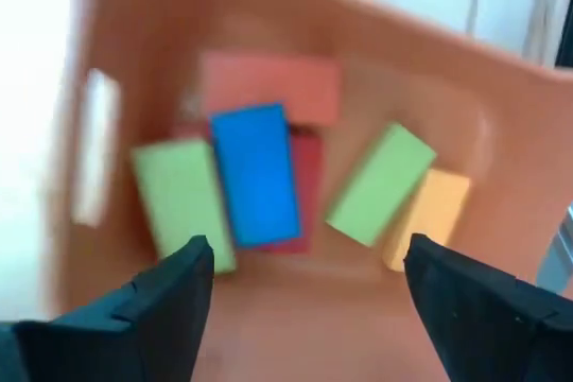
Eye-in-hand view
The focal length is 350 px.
Measured against the claw, the pale green block at pixel 397,162 lies right.
